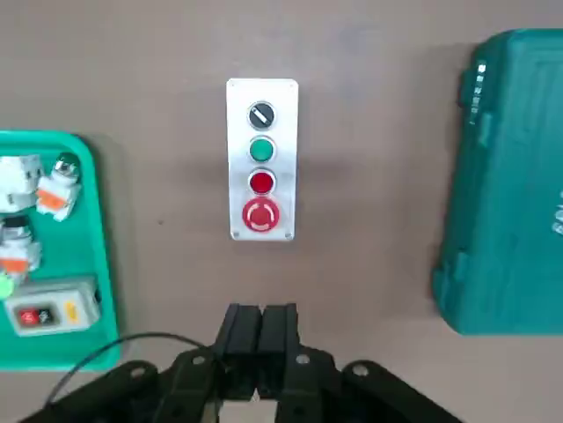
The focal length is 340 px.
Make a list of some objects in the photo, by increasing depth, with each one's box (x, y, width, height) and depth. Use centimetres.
push button control panel: [226, 78, 72, 163]; 32.1 cm
teal plastic case: [433, 30, 130, 305]; 39.0 cm
white orange switch block: [37, 152, 44, 69]; 40.8 cm
push button control panel: [4, 277, 96, 60]; 42.6 cm
white orange switch block: [0, 216, 41, 69]; 43.0 cm
green plastic tray: [0, 130, 121, 241]; 45.3 cm

